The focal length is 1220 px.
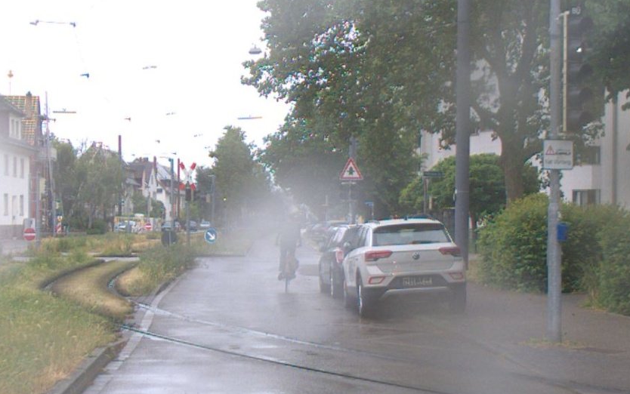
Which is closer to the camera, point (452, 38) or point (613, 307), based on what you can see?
point (613, 307)

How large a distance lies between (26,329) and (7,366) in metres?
3.66

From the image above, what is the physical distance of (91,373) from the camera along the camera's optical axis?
1126cm

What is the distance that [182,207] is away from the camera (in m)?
55.6

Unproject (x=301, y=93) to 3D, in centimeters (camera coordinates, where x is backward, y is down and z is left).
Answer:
(-4446, -359, 49)

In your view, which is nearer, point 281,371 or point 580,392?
point 580,392

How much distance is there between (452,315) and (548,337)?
4701 millimetres

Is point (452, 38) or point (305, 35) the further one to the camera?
point (305, 35)

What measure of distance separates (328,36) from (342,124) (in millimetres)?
4179

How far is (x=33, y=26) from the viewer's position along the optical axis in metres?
26.2

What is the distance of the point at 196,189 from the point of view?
184ft

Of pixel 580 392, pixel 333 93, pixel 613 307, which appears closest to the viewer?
pixel 580 392

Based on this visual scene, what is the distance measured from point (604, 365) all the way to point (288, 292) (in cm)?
1512

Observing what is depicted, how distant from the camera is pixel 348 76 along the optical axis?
43966 millimetres

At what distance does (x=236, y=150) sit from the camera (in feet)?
227

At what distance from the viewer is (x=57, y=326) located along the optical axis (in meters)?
13.3

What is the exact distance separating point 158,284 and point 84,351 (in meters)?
13.8

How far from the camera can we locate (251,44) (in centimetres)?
5083

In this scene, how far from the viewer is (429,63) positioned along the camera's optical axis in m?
38.9

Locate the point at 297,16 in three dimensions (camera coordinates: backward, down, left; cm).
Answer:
(-4432, -626, 65)

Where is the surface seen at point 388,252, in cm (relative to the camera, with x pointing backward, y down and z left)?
(-1992, 86, -119)

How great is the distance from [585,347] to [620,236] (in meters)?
5.68

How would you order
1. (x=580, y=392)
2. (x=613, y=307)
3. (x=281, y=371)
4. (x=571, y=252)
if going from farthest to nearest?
1. (x=571, y=252)
2. (x=613, y=307)
3. (x=281, y=371)
4. (x=580, y=392)
